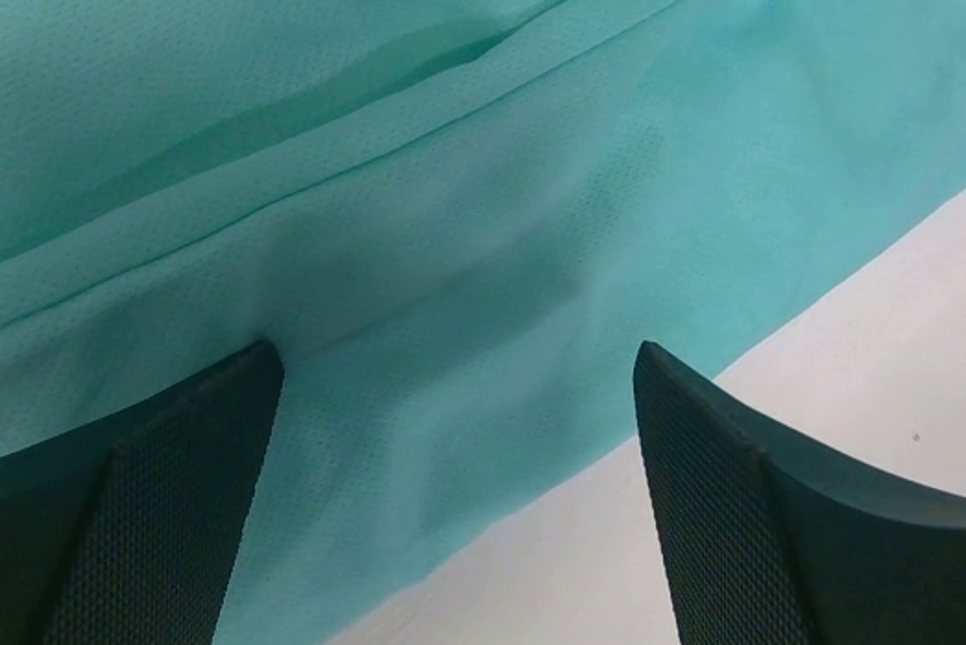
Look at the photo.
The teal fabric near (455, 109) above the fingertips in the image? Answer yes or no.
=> Yes
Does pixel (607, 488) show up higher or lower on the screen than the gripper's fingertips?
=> Lower
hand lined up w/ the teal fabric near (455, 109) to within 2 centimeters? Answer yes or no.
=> No
